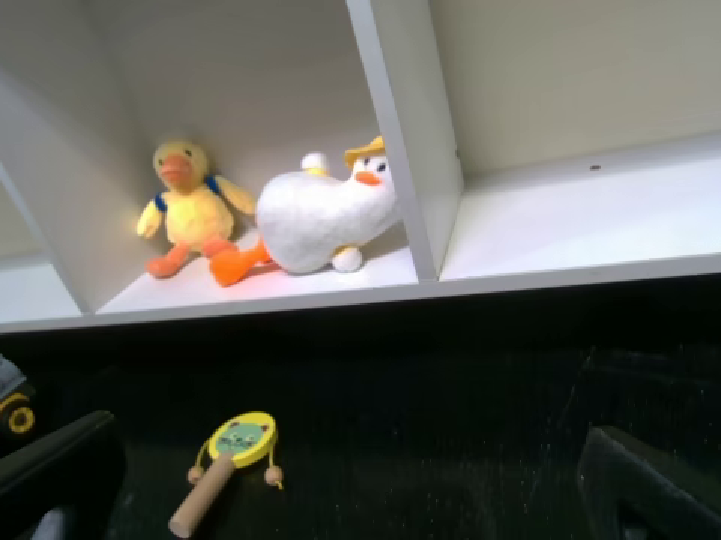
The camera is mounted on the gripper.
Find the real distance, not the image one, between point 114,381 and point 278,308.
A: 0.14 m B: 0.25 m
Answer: B
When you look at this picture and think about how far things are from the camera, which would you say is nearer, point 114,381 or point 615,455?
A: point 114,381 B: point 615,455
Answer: B
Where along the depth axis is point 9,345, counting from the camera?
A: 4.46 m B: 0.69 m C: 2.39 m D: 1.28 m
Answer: B
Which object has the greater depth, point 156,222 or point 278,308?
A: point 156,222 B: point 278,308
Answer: A
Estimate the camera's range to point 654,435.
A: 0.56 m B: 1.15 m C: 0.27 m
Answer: C
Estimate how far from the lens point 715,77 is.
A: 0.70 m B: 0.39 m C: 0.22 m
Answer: B
